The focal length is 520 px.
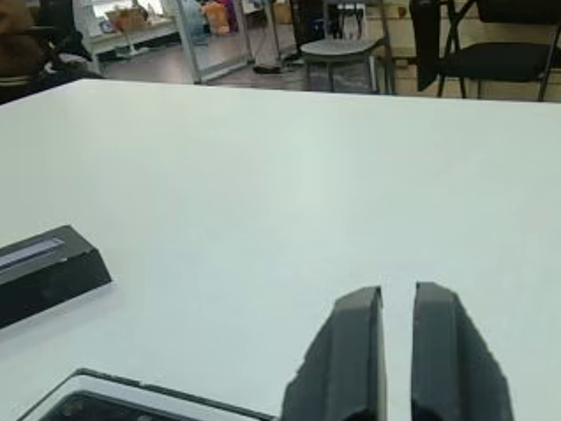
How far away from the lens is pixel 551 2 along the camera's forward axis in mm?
2360

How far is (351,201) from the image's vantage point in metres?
0.447

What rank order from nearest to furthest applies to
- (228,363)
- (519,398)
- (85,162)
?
1. (519,398)
2. (228,363)
3. (85,162)

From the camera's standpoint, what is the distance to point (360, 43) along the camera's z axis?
2874mm

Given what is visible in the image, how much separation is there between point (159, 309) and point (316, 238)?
0.121 m

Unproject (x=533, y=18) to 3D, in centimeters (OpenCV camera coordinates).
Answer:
(114.3, -87.9, 240.9)

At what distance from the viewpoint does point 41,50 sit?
2.564 metres

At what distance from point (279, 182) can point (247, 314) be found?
0.680 feet

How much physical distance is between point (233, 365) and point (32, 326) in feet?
0.457

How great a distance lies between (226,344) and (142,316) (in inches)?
2.65

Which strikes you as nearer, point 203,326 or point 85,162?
point 203,326

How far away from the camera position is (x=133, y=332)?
1.054 ft

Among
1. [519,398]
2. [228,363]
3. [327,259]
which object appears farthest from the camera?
[327,259]

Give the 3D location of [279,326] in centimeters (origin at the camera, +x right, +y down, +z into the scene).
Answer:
(-0.2, 6.6, 30.0)

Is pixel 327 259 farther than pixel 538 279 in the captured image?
Yes

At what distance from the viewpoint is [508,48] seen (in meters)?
2.373

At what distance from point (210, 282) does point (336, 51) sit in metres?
2.554

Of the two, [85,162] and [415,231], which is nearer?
[415,231]

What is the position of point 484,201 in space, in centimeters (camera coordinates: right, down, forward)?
(16.0, -1.0, 40.6)

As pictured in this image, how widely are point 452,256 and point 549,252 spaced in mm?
65

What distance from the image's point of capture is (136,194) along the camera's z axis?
528mm

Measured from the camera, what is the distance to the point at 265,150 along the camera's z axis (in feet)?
1.946

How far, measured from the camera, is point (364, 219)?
41.1cm
